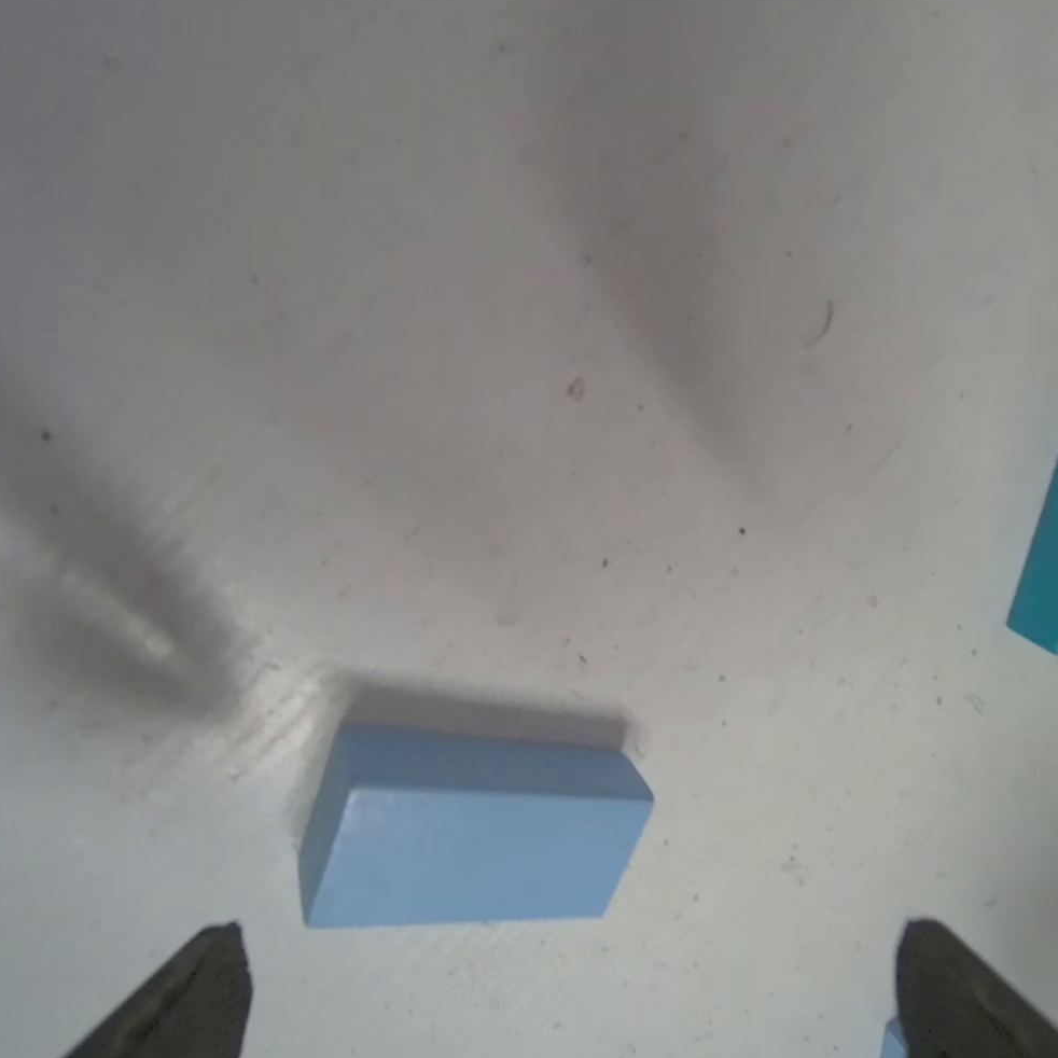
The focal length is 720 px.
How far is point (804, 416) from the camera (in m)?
0.14
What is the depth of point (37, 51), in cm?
7.9
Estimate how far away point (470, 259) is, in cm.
10.5
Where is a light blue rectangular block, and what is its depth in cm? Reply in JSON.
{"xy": [454, 831], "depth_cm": 13.0}
